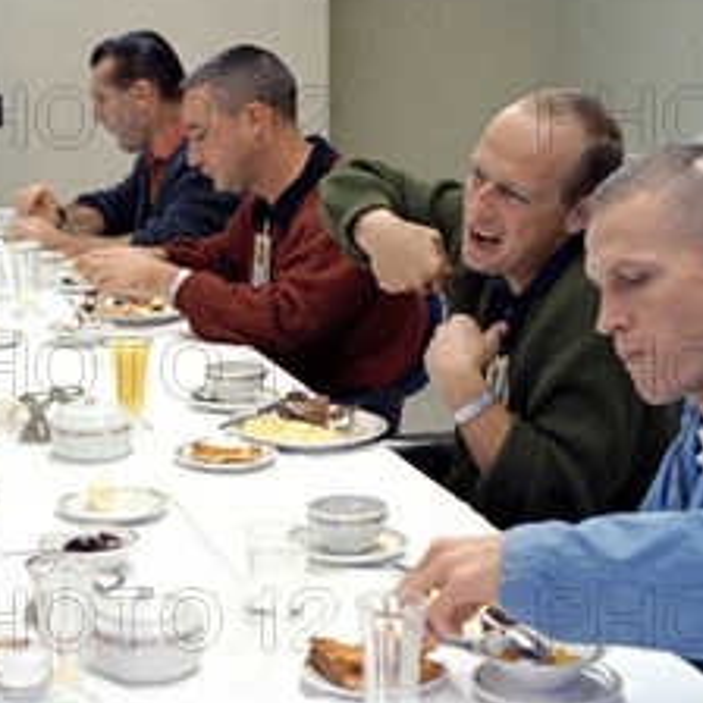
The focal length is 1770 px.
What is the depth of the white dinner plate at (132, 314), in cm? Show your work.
Endpoints: (92, 315), (183, 317)
True size ≈ 18.9 cm
Size in pixels = sqrt((183 - 92)^2 + (317 - 315)^2) = 91 px
Depth = focal length * true size / size in pixels = 1770 * 18.9 / 91 = 367.6 cm
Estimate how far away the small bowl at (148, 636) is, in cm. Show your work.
Endpoints: (89, 636), (207, 636)
True size ≈ 11.7 cm
Size in pixels = 207 - 89 = 118 px
Depth = focal length * true size / size in pixels = 1770 * 11.7 / 118 = 175.5 cm
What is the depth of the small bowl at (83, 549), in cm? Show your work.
Endpoints: (40, 549), (134, 551)
True size ≈ 11.1 cm
Size in pixels = sqrt((134 - 40)^2 + (551 - 549)^2) = 94 px
Depth = focal length * true size / size in pixels = 1770 * 11.1 / 94 = 209.0 cm
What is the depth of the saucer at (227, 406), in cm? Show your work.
Endpoints: (188, 401), (276, 399)
True size ≈ 14.5 cm
Size in pixels = sqrt((276 - 188)^2 + (401 - 399)^2) = 88 px
Depth = focal length * true size / size in pixels = 1770 * 14.5 / 88 = 291.6 cm
